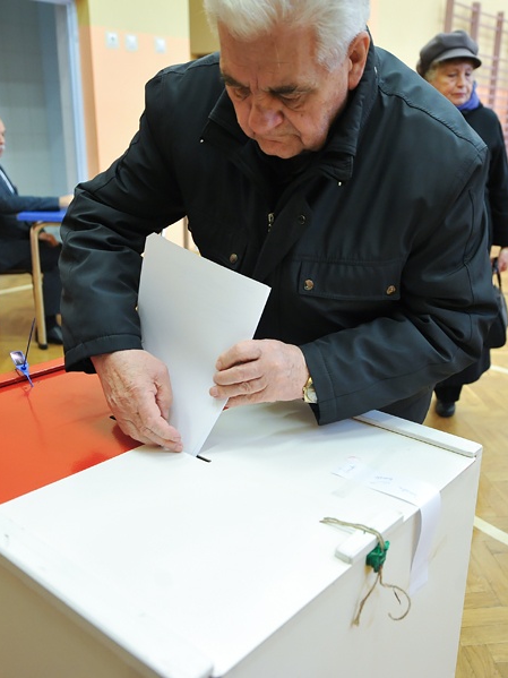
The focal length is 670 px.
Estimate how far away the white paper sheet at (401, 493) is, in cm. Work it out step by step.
Endpoints: (347, 459), (426, 582)
Real span ≈ 18.4 cm
Span in the image = √((426 − 347)² + (582 − 459)²) = 146 px
Distance = focal length × real span / span in the image = 670 × 18.4 / 146 = 84.4 cm
